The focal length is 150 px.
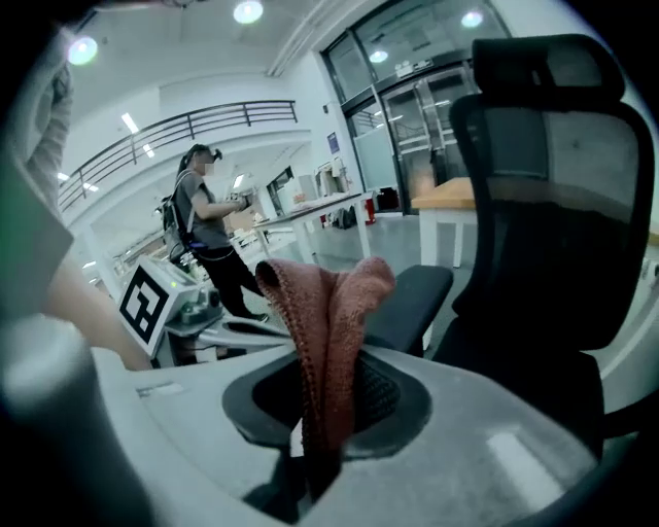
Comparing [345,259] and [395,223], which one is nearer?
[345,259]

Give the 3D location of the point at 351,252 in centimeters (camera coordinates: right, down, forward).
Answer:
(26.3, -17.7, 202.6)

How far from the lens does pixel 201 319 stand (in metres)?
0.128

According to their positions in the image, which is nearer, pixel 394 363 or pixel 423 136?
pixel 394 363

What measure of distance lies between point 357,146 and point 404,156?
1.062m

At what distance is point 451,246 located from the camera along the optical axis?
143.8 cm

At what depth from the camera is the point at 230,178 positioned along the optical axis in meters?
3.490

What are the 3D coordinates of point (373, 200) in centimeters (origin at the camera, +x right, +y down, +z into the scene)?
(90.6, -143.8, 318.7)

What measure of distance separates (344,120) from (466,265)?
133.14 inches

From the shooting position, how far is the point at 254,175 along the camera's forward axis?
402.4 centimetres

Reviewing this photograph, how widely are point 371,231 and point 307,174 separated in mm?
2427

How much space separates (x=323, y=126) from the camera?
2642 mm

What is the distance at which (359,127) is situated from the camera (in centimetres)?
253.4

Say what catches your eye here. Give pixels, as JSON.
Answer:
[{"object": "person", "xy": [207, 238]}, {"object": "cloth", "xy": [330, 310]}]

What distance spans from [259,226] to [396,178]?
254.6cm

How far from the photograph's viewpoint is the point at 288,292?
0.081 meters

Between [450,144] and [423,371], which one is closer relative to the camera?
[423,371]

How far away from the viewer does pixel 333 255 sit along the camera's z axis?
2.106 metres
